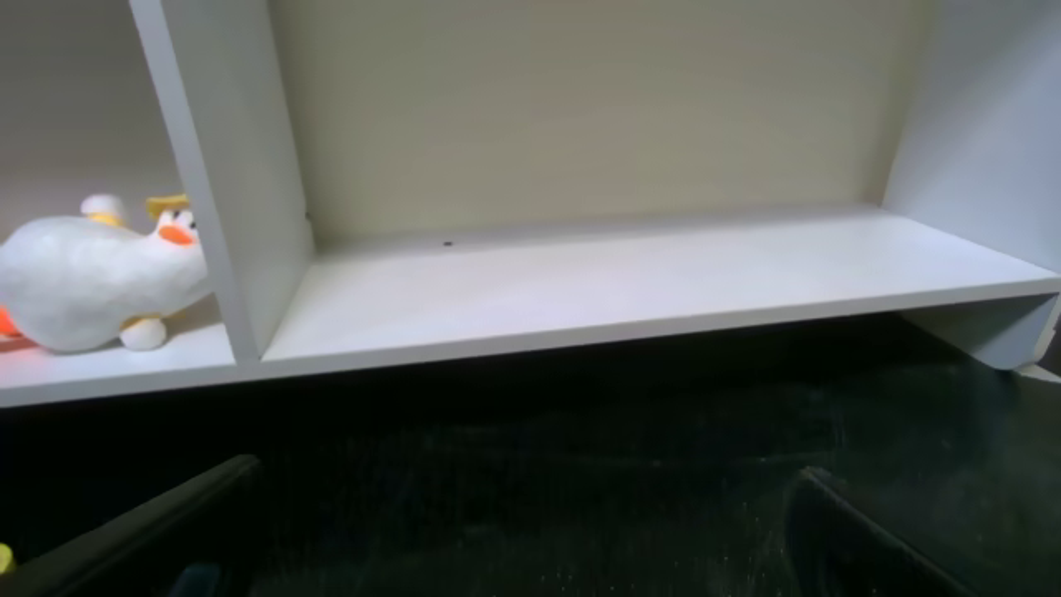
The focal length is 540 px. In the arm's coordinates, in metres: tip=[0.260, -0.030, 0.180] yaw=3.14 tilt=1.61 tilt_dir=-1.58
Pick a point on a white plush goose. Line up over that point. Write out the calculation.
White plush goose: at (100, 284)
Going straight down, the gripper lands: below the picture
Gap right in the picture ~ -0.232 m
Gap up in the picture ~ 0.182 m
Picture right, in the arm's axes = (cos(yaw), sin(yaw)) = (cos(3.14), sin(3.14)) = (-1.000, 0.002)
Picture up, in the arm's axes = (-sin(yaw), cos(yaw)) = (-0.002, -1.000)
Move = gap right * picture right + gap up * picture up = -0.232 * (-1.000, 0.002) + 0.182 * (-0.002, -1.000) = (0.232, -0.182) m
Goal = tip + move = (0.260, -0.030) + (0.232, -0.182) = (0.492, -0.212) m
Distance to move = sqrt(0.232**2 + (-0.182)**2) = 0.295 m
Lined up already (within 0.02 m)? 0.295 >= 0.02, so no
